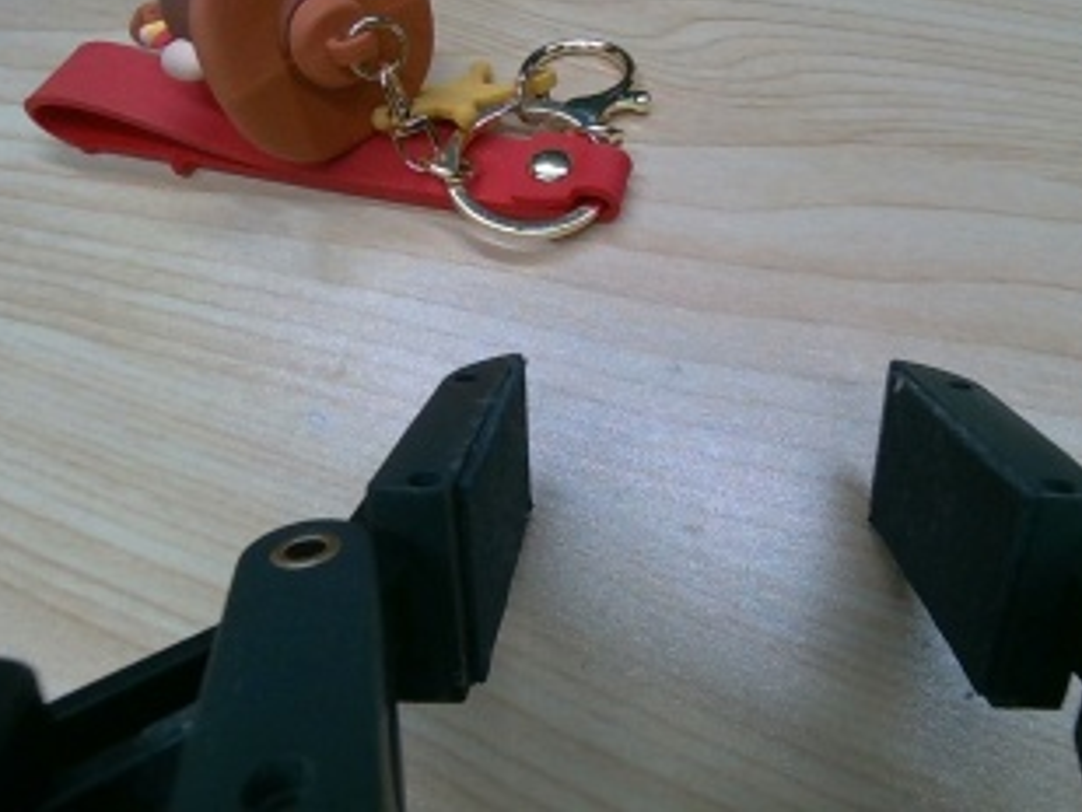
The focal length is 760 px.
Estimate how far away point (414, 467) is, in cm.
7.2
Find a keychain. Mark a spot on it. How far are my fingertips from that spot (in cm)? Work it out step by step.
Where the fingertips would meet: at (702, 450), depth ≈ 11.2 cm
Keychain: at (274, 89), depth ≈ 11.8 cm
Ahead = object depth - fingertip depth = 11.8 - 11.2 = 0.6 cm
Right of the fingertips ≈ -6.6 cm
Down from the fingertips ≈ -5.6 cm
Straight-line distance = √(ahead² + right² + down²) = √(0.6² + (-6.6)² + (-5.6)²) = 8.7 cm
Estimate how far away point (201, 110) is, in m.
0.134
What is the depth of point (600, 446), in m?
0.113
